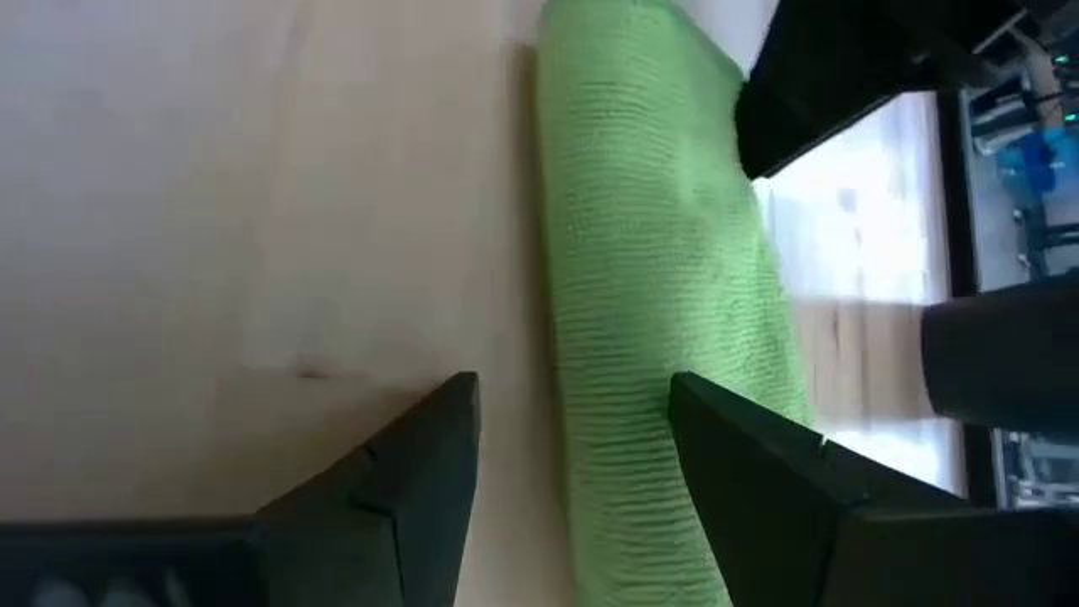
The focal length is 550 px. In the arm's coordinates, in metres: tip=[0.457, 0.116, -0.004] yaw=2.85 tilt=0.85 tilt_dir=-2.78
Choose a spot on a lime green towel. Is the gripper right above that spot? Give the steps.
Lime green towel: at (668, 306)
Going straight down, the gripper lands at: (589, 396)
Gap right in the image ≈ 0.013 m
Gap up in the image ≈ 0.019 m
Image right, in the arm's axes = (cos(yaw), sin(yaw)) = (cos(2.85), sin(2.85)) = (-0.958, 0.287)
Image up, in the arm's axes = (-sin(yaw), cos(yaw)) = (-0.287, -0.958)
Move = gap right * image right + gap up * image up = 0.013 * (-0.958, 0.287) + 0.019 * (-0.287, -0.958) = (-0.018, -0.014) m
New position = tip + move = (0.457, 0.116) + (-0.018, -0.014) = (0.439, 0.102) m
Length of the move = sqrt((-0.018)^2 + (-0.014)^2) = 0.023 m
Lined up (within 0.02 m)? 0.023 >= 0.02, so no
